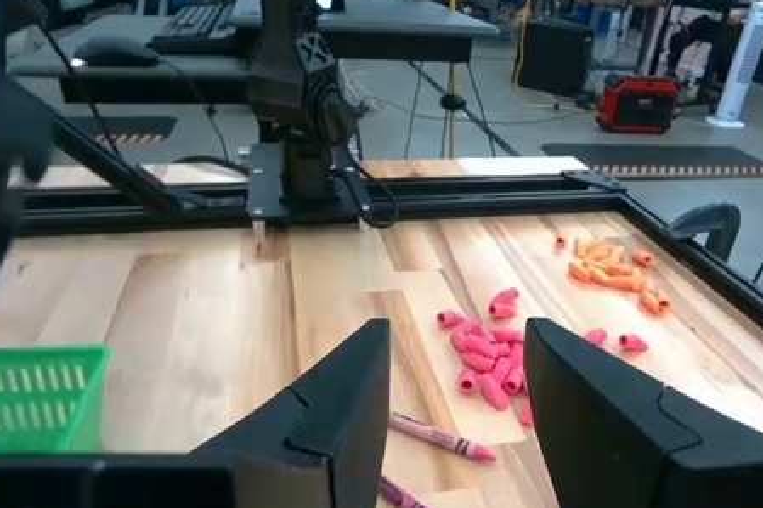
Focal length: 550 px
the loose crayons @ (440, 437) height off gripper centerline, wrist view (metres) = down: 0.172
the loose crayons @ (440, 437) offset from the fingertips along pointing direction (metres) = 0.174
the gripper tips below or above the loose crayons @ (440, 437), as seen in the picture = above
